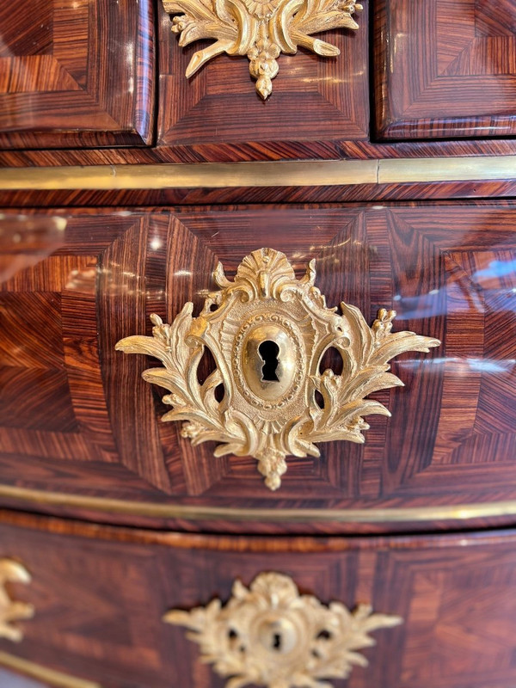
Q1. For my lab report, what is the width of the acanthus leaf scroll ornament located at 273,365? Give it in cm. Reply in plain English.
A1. Just about 15.5 cm.

